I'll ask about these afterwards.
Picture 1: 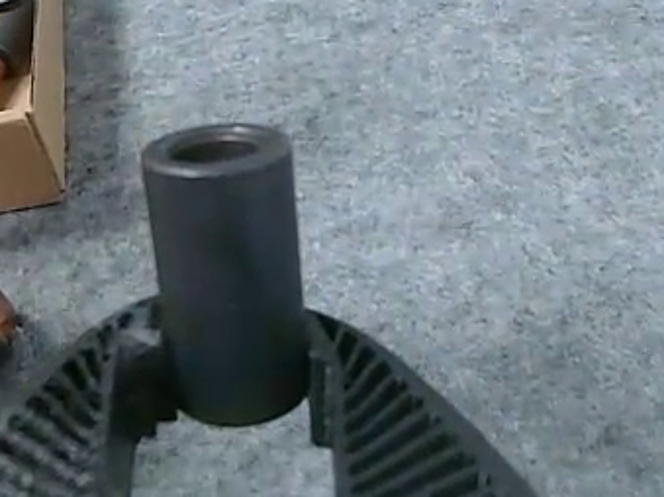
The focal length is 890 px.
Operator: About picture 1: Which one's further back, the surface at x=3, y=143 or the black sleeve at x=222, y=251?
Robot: the surface at x=3, y=143
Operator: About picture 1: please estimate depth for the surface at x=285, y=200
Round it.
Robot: 12cm
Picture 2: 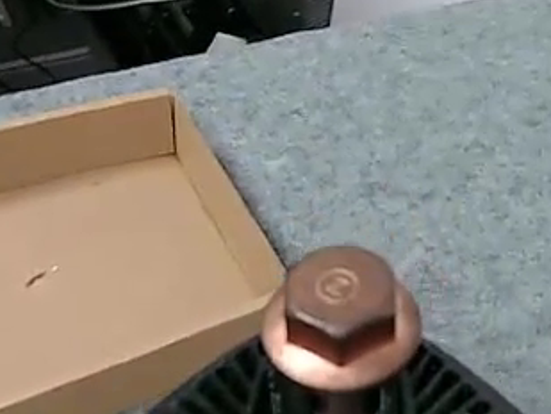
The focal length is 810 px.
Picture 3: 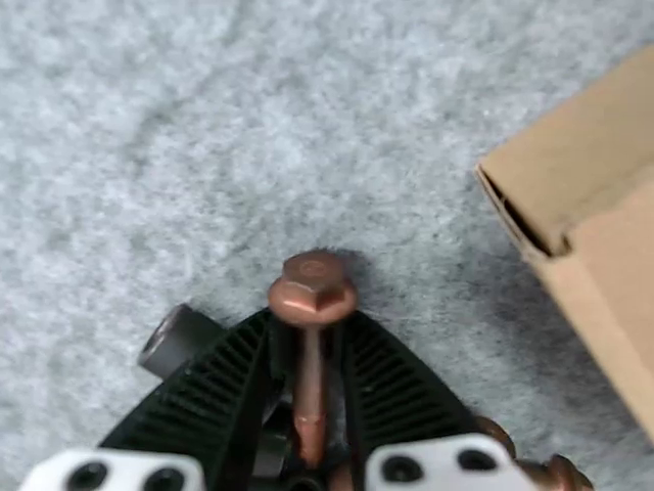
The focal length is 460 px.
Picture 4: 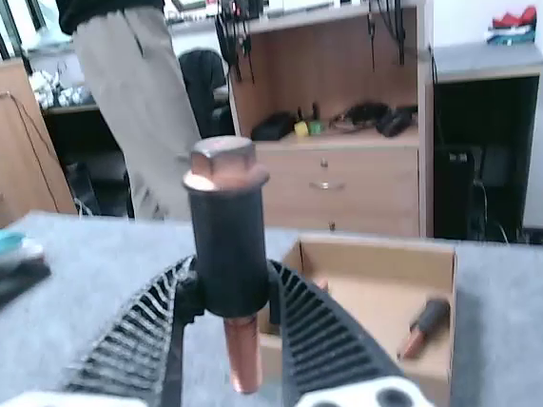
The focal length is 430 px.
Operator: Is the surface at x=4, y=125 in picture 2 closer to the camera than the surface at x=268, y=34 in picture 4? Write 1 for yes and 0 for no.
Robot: 1
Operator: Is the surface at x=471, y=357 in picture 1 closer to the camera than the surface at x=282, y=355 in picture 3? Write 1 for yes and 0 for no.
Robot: 0
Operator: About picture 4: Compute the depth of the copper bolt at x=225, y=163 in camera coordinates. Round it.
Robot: 11cm
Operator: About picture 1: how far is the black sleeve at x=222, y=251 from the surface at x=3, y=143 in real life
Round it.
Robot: 17cm
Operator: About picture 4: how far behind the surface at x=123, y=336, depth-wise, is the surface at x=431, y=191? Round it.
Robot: 104cm
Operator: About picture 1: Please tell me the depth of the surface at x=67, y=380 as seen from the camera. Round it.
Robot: 11cm
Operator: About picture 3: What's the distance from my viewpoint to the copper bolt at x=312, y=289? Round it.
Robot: 11cm
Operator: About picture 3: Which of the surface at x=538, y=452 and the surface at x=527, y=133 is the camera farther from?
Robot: the surface at x=538, y=452
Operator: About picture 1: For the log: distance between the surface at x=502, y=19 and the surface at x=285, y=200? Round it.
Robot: 21cm
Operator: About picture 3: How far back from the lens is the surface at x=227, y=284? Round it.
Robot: 13cm
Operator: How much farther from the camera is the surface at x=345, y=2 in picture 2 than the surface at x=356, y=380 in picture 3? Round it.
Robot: 116cm
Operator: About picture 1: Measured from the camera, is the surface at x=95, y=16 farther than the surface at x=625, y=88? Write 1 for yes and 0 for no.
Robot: 1
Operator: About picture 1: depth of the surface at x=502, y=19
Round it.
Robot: 30cm
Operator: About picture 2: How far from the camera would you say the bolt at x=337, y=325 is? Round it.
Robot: 11cm
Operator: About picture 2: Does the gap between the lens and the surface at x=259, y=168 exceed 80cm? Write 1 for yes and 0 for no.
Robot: 0
